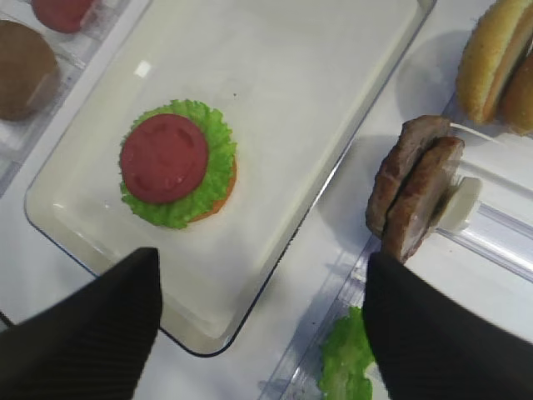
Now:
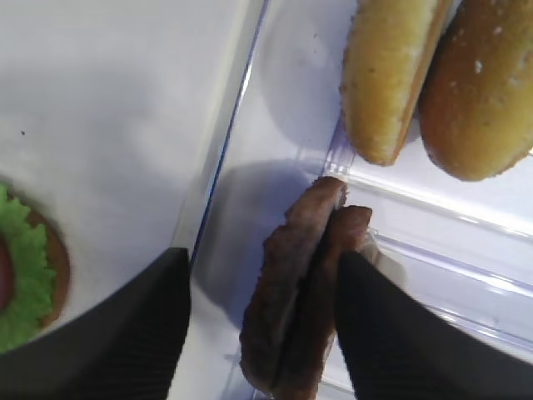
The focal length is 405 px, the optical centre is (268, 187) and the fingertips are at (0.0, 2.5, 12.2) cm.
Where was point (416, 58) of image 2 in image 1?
[507, 41]
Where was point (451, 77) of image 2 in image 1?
[526, 66]
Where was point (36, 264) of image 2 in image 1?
[223, 166]
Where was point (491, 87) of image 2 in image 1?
out of view
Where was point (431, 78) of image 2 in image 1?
[513, 74]
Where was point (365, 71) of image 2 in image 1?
[478, 47]
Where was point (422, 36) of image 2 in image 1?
[512, 30]
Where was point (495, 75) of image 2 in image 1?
out of view
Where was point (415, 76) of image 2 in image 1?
[505, 51]
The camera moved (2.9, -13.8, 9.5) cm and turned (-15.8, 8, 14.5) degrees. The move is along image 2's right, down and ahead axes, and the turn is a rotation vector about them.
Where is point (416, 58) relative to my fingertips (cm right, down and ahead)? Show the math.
Same point in image 1: (507, 41)
Lens distortion: small
Without the rotation = (507, 41) rotated by (15.8, -8, -14.5) degrees = (408, -144)
Disparity in y = -144 - 58 = -202 px
Pixels from centre = -144 - 187 = -331 px
Depth = (focal length × move down - pixels from centre × move ahead) / disparity = (405 × (-13.8) - (-331) × 9.5) / (-202) = (-5589 - (-3144.5)) / (-202) = -2444.5 / (-202) = 12.1 cm
Right of the camera = (x - centre x) × depth / focal length = (416 - 268) × 12.1 / 405 = 4.4 cm
Down from the camera = (y - centre y) × depth / focal length = (58 - 187) × 12.1 / 405 = -3.9 cm
From the fingertips = (right, down, depth) - fingertips = (4.4, -3.9, 12.1) - (0.0, 2.5, 12.2) = (4.4, -6.4, -0.1) cm
Between the fingers? no
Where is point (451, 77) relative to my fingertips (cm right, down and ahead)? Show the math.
Same point in image 1: (526, 66)
Lens distortion: small
Without the rotation = (526, 66) rotated by (15.8, -8, -14.5) degrees = (430, -116)
Disparity in y = -116 - 77 = -193 px
Pixels from centre = -116 - 187 = -303 px
Depth = (focal length × move down - pixels from centre × move ahead) / disparity = (405 × (-13.8) - (-303) × 9.5) / (-193) = (-5589 - (-2878.5)) / (-193) = -2710.5 / (-193) = 14.0 cm
Right of the camera ≈ 6.2 cm
Down from the camera ≈ -3.7 cm
From the fingertips = (right, down, depth) - fingertips = (6.2, -3.7, 14.0) - (0.0, 2.5, 12.2) = (6.2, -6.2, 1.8) cm
Between the fingers? no
